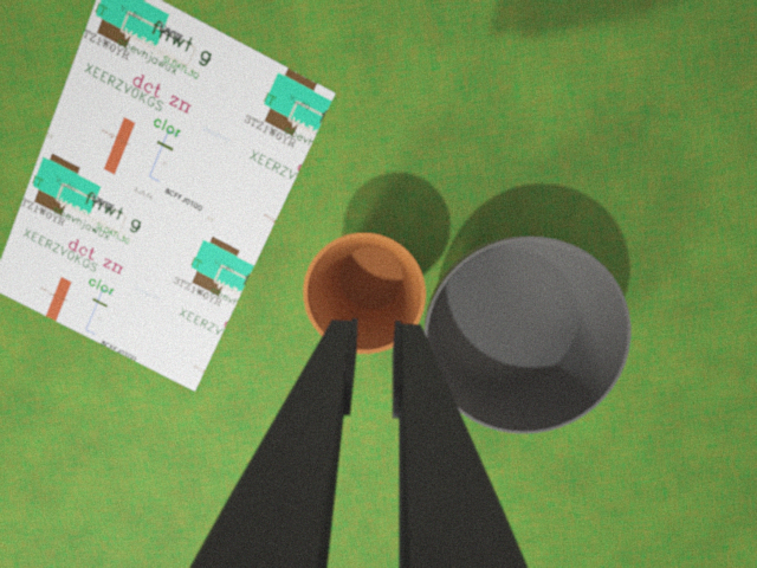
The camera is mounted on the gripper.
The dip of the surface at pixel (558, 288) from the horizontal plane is 0 degrees.
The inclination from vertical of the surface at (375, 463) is 90 degrees.
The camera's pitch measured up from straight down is 10 degrees.
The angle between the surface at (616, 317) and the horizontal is 87 degrees.
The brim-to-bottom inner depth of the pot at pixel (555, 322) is 6 centimetres.
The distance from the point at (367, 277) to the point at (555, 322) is 17 centimetres.
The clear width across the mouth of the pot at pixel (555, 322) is 14 centimetres.
